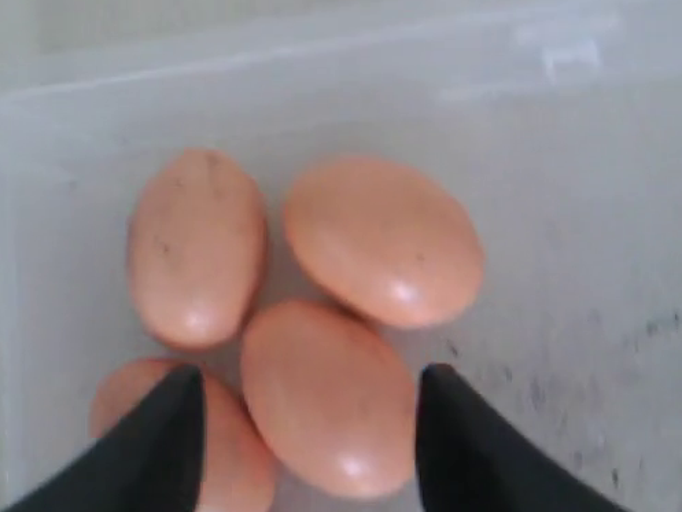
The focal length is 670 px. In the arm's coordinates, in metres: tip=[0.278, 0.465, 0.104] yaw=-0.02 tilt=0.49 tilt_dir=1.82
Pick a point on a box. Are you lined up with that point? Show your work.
Box: pixel (290, 72)
Spot straight below the gripper: (336, 380)
Offset right in the picture ≈ -0.019 m
Offset up in the picture ≈ 0.095 m
Picture right, in the arm's axes = (cos(yaw), sin(yaw)) = (cos(-0.02), sin(-0.02)) = (1.000, -0.020)
Picture up, in the arm's axes = (-sin(yaw), cos(yaw)) = (0.020, 1.000)
Move = offset right × picture right + offset up × picture up = -0.019 × (1.000, -0.020) + 0.095 × (0.020, 1.000) = (-0.017, 0.095) m
Goal = tip + move = (0.278, 0.465) + (-0.017, 0.095) = (0.261, 0.560) m
Length of the move = √((-0.017)² + 0.095²) = 0.097 m
Lined up (within 0.02 m)? 0.097 ≥ 0.02, so no
